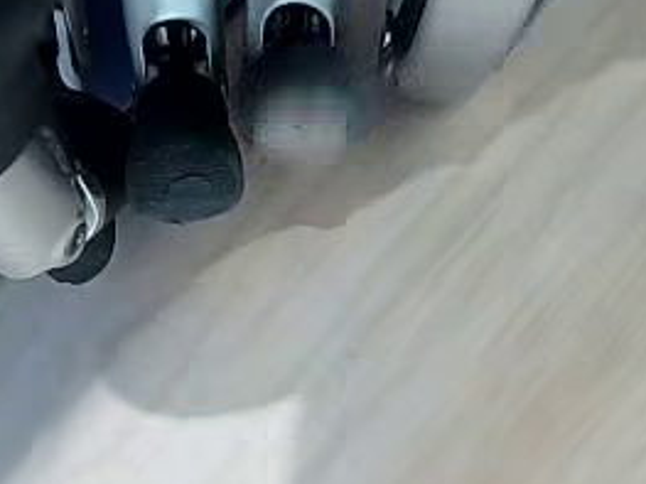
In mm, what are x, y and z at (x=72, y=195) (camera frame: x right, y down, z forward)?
(-35, -7, 106)

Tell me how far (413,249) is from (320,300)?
1.9 centimetres

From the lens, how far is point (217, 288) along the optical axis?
0.15m

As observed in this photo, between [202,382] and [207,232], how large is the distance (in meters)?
0.03

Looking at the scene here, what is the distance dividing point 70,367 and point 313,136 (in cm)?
6.6

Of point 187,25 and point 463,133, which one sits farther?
point 463,133

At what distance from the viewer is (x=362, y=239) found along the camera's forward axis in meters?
0.15

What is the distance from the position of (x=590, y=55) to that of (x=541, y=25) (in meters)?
0.01

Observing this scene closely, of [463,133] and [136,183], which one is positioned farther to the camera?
[463,133]

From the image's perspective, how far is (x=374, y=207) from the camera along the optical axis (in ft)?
0.49

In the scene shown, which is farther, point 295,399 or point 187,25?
point 295,399

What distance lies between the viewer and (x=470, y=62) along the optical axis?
12.9 centimetres

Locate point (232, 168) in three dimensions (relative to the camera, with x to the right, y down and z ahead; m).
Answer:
(-0.014, -0.011, 0.116)

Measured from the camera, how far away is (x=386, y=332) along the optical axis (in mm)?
146

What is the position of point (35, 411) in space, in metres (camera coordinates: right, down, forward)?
(-0.055, 0.033, 0.143)

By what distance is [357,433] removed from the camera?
14.2 cm

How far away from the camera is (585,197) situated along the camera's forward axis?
0.15 metres

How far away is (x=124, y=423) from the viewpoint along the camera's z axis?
0.469 feet

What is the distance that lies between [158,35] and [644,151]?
91 millimetres

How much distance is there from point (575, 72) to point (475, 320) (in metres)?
0.05

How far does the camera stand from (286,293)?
14.6 cm
